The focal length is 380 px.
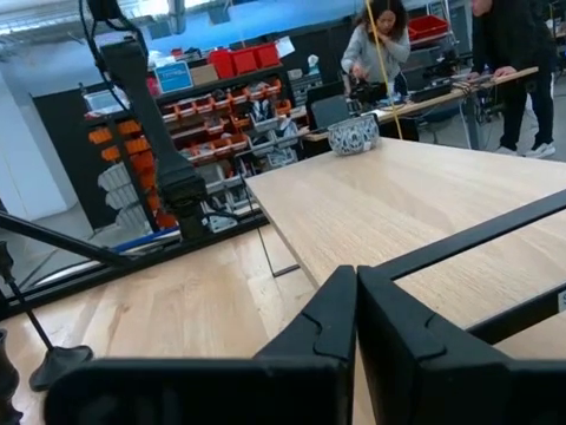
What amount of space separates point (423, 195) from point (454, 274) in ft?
0.367

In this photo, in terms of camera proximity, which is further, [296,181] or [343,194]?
[296,181]

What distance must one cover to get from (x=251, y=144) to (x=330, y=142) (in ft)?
7.081

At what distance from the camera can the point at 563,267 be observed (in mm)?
147

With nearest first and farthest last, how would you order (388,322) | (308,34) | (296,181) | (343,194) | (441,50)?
(388,322)
(343,194)
(296,181)
(441,50)
(308,34)

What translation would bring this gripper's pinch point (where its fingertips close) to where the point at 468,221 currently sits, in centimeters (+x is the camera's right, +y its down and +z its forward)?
(8.7, -1.4, 10.3)

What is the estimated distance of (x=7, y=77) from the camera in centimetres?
401.6

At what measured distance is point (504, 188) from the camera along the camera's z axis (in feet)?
0.778

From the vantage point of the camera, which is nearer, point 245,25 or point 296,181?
point 296,181

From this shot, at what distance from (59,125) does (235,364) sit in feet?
13.603

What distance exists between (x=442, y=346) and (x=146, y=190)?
2942mm

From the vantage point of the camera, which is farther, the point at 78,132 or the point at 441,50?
the point at 78,132

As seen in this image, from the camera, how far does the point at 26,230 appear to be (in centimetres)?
69.0

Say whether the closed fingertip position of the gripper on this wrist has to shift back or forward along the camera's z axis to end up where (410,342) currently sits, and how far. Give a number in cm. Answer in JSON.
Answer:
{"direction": "back", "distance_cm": 4.7}

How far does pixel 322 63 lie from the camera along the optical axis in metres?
3.566

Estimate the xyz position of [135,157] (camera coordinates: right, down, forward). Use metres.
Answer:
(-1.031, -0.385, 2.776)

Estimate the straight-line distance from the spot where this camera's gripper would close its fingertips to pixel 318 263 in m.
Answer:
0.113

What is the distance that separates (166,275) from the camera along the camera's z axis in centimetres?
68.6

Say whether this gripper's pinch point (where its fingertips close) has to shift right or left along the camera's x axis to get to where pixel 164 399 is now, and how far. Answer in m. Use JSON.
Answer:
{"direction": "left", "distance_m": 0.031}

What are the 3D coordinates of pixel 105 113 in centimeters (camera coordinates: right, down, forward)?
(-120.6, -67.4, 271.6)

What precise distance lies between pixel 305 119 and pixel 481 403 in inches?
110.84

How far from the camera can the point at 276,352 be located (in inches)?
2.40

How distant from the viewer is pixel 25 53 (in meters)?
3.978

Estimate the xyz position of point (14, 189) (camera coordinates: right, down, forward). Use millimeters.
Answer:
(-2820, -242, 4255)

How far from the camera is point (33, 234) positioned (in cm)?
69.4

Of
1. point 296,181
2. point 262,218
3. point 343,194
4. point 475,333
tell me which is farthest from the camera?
point 262,218

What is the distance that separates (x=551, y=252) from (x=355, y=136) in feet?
1.015
